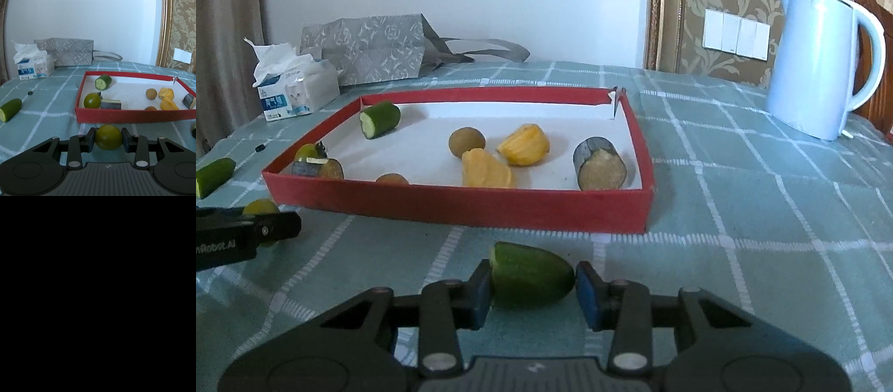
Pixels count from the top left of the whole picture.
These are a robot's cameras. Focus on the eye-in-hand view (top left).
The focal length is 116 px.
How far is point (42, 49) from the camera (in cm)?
40.5
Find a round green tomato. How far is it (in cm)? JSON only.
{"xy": [108, 136], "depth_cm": 12.6}
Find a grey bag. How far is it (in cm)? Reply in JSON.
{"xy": [66, 52], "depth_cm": 44.7}
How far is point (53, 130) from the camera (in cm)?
17.6
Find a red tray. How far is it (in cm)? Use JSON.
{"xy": [140, 115], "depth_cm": 19.4}
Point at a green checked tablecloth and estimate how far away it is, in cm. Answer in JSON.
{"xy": [48, 123], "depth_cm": 18.8}
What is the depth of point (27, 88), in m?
0.291
